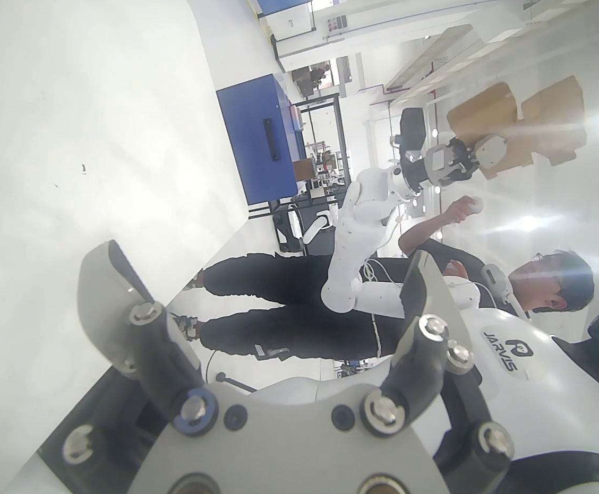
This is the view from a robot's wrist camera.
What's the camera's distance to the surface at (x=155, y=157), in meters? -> 0.405 m
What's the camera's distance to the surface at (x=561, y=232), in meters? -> 3.972 m
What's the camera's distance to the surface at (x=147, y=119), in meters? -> 0.395 m
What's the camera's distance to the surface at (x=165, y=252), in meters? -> 0.393 m
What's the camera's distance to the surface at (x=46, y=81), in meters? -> 0.238 m
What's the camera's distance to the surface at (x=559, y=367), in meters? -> 0.333 m
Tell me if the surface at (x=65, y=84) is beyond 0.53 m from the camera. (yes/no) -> no
